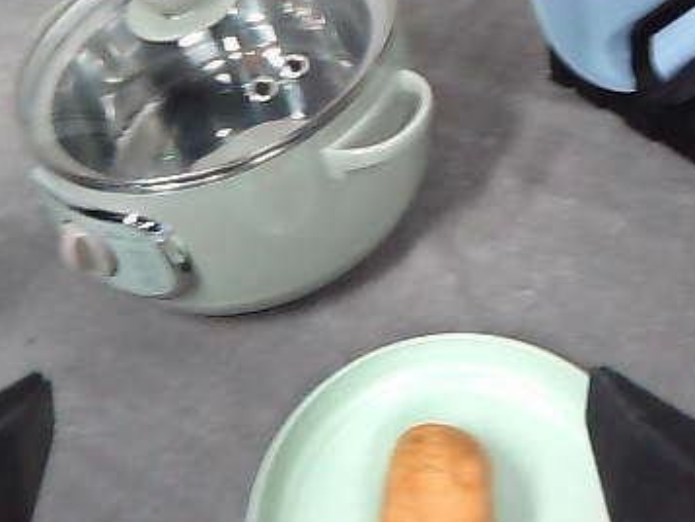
Question: Checking: how far is the steamer near (304, 230) from my camera right now?
a. 6 inches b. 11 inches c. 19 inches d. 3 inches
Answer: c.

Question: Checking: how far is the green plate near (324, 485) from my camera right now?
a. 19 inches b. 27 inches
Answer: a.

Question: Checking: how far is point (618, 462) from my camera right now?
a. 3 inches b. 8 inches c. 15 inches d. 5 inches
Answer: d.

